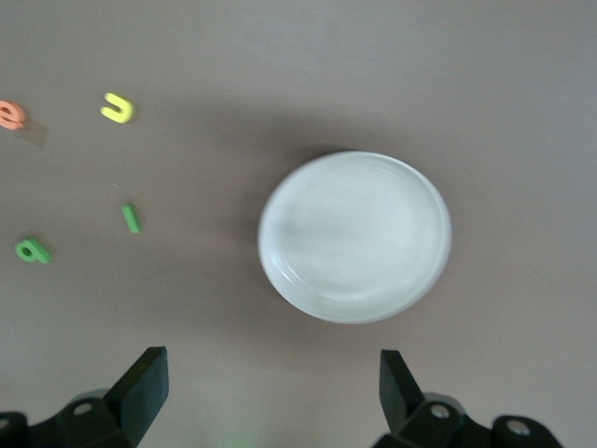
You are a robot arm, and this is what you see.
### Quick one: depth of pixel (288,429)?
51.6 cm

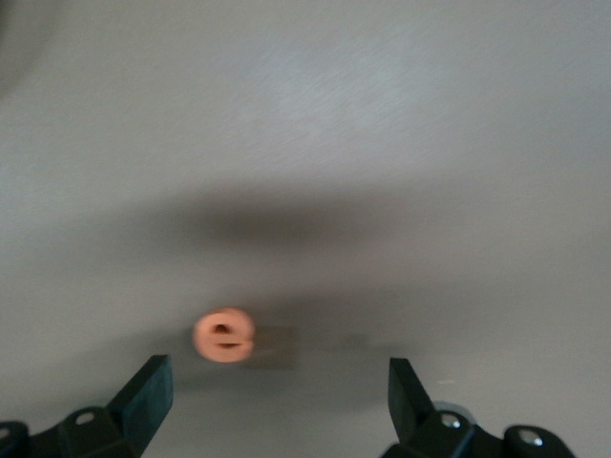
### Quick one: depth of pixel (75,389)?
19.0 cm

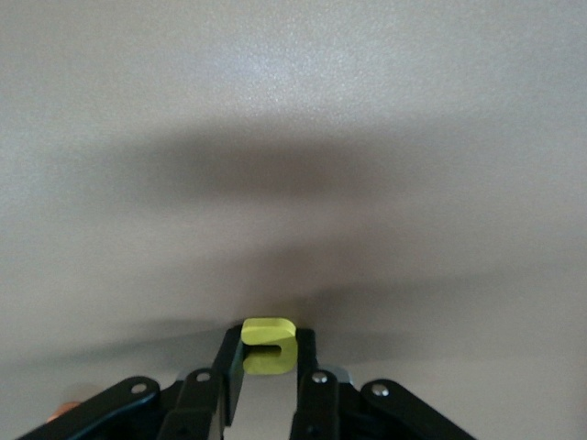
### Quick one: depth of pixel (465,84)?
12.9 cm

